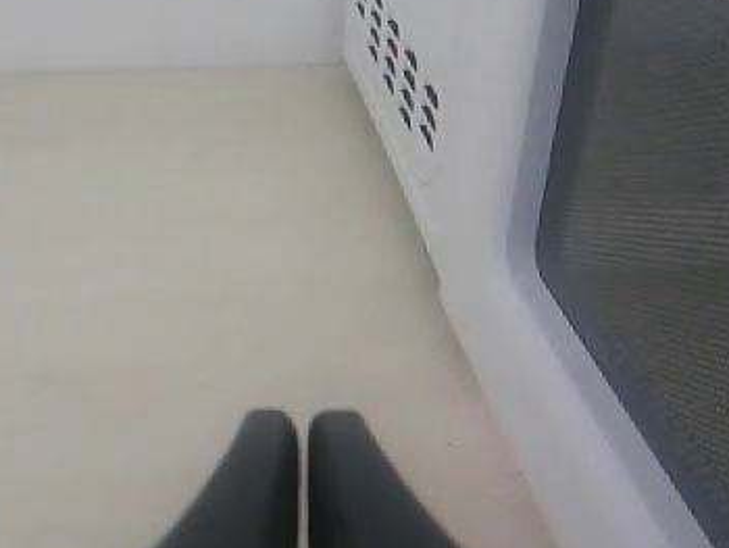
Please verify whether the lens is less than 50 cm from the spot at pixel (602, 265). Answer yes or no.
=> Yes
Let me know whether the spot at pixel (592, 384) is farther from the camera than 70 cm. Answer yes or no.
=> No
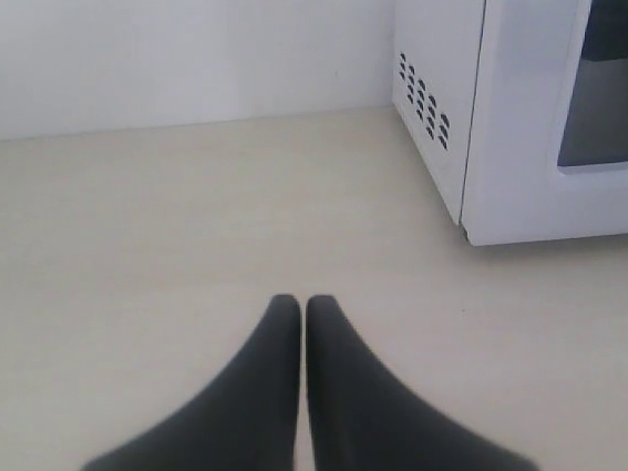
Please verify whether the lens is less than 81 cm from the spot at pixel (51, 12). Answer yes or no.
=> Yes
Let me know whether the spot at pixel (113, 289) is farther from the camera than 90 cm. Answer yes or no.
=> No
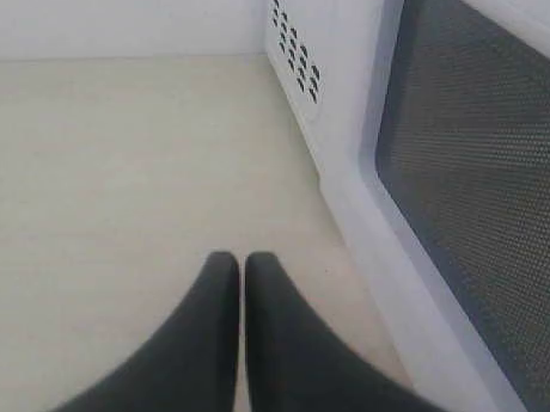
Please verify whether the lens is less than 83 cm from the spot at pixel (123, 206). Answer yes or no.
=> Yes
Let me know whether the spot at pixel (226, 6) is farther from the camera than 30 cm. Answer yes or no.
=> Yes
